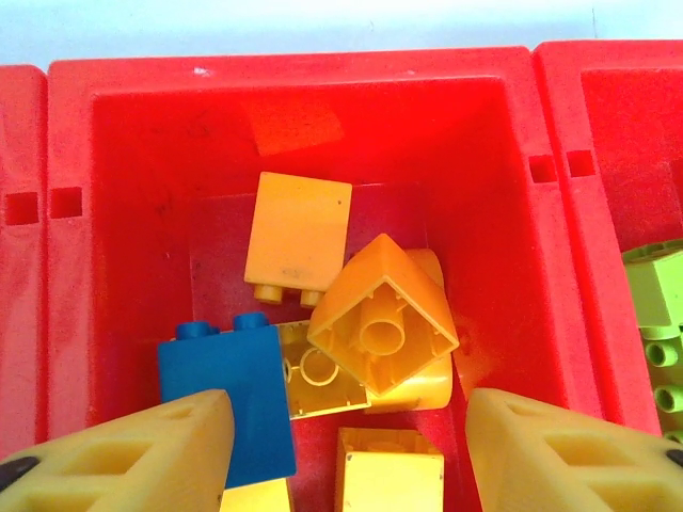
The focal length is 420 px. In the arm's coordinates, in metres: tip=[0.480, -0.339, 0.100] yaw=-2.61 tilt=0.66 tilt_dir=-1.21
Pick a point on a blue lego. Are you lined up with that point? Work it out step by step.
Blue lego: at (238, 362)
Going straight down, the gripper lands at: (330, 388)
Gap right in the image ≈ -0.026 m
Gap up in the image ≈ 0.011 m
Image right, in the arm's axes = (cos(yaw), sin(yaw)) = (cos(-2.61), sin(-2.61)) = (-0.862, -0.507)
Image up, in the arm's axes = (-sin(yaw), cos(yaw)) = (0.507, -0.862)
Move = gap right × image right + gap up × image up = -0.026 × (-0.862, -0.507) + 0.011 × (0.507, -0.862) = (0.028, 0.004) m
New position = tip + move = (0.480, -0.339) + (0.028, 0.004) = (0.508, -0.335) m
Distance to move = √(0.028² + 0.004²) = 0.028 m
Lined up (within 0.02 m)? 0.028 ≥ 0.02, so no
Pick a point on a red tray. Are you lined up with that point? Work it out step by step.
Red tray: at (22, 82)
Going straight down, the gripper lands at: (330, 388)
Gap right in the image ≈ -0.075 m
Gap up in the image ≈ 0.074 m
Image right, in the arm's axes = (cos(yaw), sin(yaw)) = (cos(-2.61), sin(-2.61)) = (-0.862, -0.507)
Image up, in the arm's axes = (-sin(yaw), cos(yaw)) = (0.507, -0.862)
Move = gap right × image right + gap up × image up = -0.075 × (-0.862, -0.507) + 0.074 × (0.507, -0.862) = (0.102, -0.026) m
New position = tip + move = (0.480, -0.339) + (0.102, -0.026) = (0.582, -0.365) m
Distance to move = √(0.102² + (-0.026)²) = 0.105 m
Lined up (within 0.02 m)? 0.105 ≥ 0.02, so no
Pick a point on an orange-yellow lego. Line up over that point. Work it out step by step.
Orange-yellow lego: at (382, 320)
Going straight down, the gripper lands at: (330, 388)
Gap right in the image ≈ 0.014 m
Gap up in the image ≈ 0.021 m
Image right, in the arm's axes = (cos(yaw), sin(yaw)) = (cos(-2.61), sin(-2.61)) = (-0.862, -0.507)
Image up, in the arm's axes = (-sin(yaw), cos(yaw)) = (0.507, -0.862)
Move = gap right × image right + gap up × image up = 0.014 × (-0.862, -0.507) + 0.021 × (0.507, -0.862) = (-0.001, -0.025) m
New position = tip + move = (0.480, -0.339) + (-0.001, -0.025) = (0.479, -0.364) m
Distance to move = √((-0.001)² + (-0.025)²) = 0.025 m
Already lined up (within 0.02 m)? 0.025 ≥ 0.02, so no
